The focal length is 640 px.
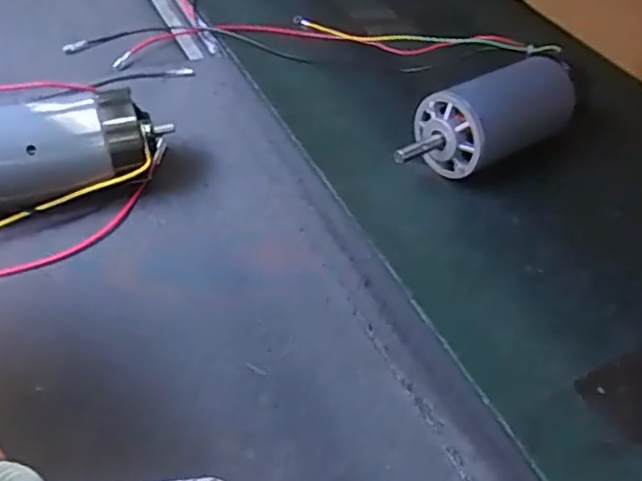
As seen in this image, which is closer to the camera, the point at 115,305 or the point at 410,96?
the point at 115,305

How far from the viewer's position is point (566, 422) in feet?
1.292

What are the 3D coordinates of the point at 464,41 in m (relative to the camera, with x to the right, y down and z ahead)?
(0.140, -0.194, 0.627)

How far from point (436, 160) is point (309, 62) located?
21.3cm

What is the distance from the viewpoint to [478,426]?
38.5 cm

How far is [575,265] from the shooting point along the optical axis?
19.73 inches

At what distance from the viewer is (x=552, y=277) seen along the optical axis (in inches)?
19.28

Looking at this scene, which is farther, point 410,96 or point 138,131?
point 410,96

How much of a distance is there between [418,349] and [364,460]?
3.56 inches

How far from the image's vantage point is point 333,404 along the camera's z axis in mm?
391

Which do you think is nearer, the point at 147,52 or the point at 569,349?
the point at 569,349

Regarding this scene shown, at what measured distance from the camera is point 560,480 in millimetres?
365

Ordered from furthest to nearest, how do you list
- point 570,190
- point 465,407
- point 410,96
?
point 410,96
point 570,190
point 465,407

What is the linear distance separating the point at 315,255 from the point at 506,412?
0.576 feet

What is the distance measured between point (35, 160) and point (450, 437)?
1.120 ft

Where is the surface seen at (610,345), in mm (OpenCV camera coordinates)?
(200, 73, 445)

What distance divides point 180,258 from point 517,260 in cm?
25.8

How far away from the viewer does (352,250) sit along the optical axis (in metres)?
0.481

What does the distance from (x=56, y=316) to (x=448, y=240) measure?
291 millimetres

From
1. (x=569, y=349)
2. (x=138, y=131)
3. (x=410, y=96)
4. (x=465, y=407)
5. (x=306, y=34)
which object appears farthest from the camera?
(x=306, y=34)

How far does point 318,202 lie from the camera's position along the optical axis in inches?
20.52

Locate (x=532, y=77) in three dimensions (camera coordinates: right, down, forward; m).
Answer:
(0.194, -0.150, 0.589)

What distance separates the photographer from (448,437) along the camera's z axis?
0.379 metres
